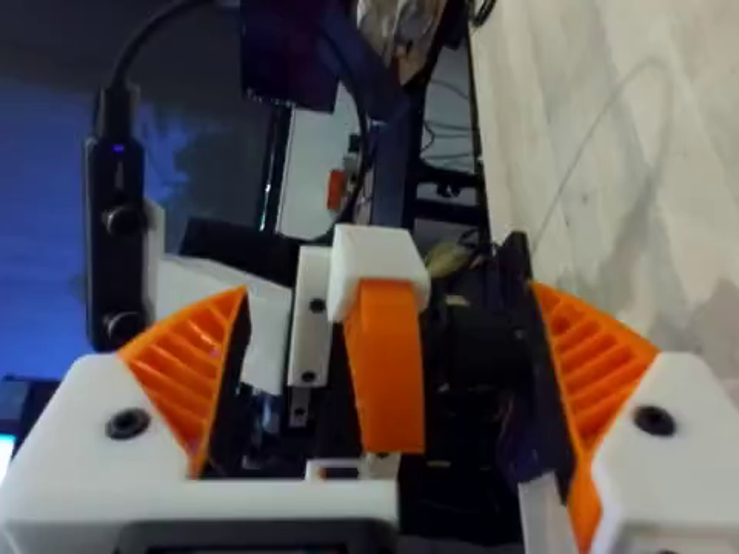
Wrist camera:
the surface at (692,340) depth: 28.1 centimeters
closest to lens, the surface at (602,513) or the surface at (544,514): The surface at (602,513)
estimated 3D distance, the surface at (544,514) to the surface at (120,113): 37.8 centimeters
